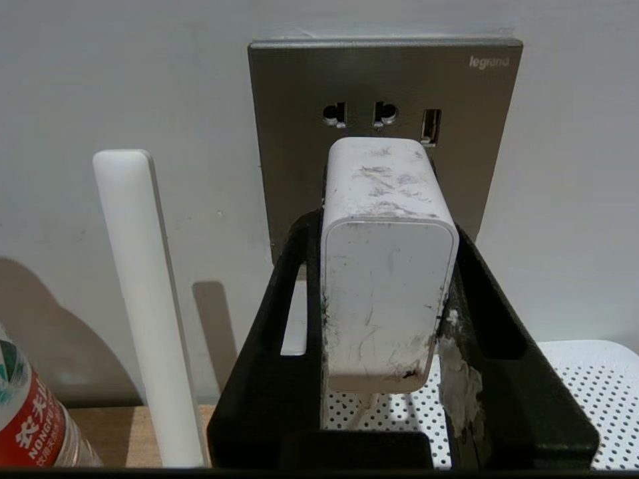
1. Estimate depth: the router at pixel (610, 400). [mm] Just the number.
197
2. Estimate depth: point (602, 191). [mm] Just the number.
172
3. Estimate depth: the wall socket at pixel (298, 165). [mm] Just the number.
153
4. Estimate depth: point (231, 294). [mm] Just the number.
203
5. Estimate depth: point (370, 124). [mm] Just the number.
144
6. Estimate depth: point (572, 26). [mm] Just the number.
136
